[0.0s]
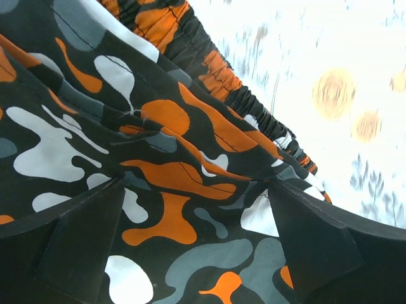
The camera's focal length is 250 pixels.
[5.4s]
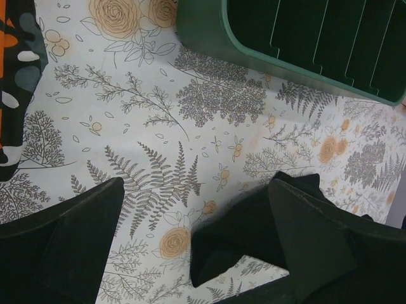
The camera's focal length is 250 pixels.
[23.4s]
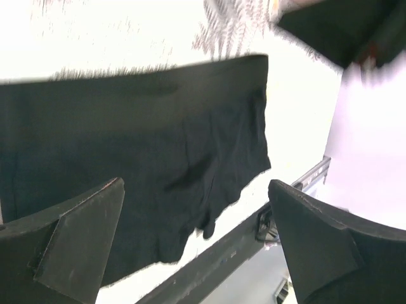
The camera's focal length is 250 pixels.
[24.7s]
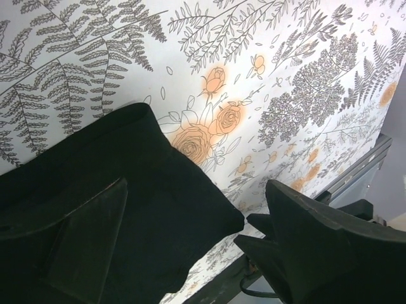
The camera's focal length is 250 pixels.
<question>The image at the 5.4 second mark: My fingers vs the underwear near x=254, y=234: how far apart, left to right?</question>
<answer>2.8 inches to the right</answer>
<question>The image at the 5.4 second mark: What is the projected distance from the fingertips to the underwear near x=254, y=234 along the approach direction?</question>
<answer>about 1.6 inches</answer>
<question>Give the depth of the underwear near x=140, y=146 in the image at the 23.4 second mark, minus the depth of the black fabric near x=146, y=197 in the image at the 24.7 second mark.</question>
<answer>2.0 inches</answer>
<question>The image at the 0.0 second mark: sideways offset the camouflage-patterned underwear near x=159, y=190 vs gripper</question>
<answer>0.8 inches to the left</answer>
